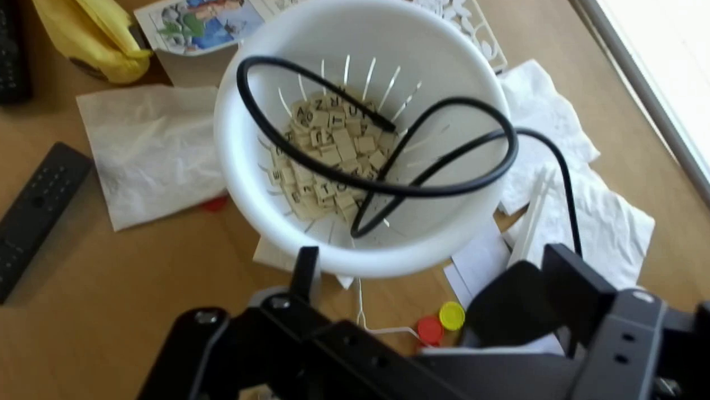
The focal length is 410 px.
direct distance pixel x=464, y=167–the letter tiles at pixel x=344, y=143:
0.144 meters.
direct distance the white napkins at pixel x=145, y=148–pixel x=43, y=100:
0.125 meters.
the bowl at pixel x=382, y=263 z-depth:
0.343 meters.
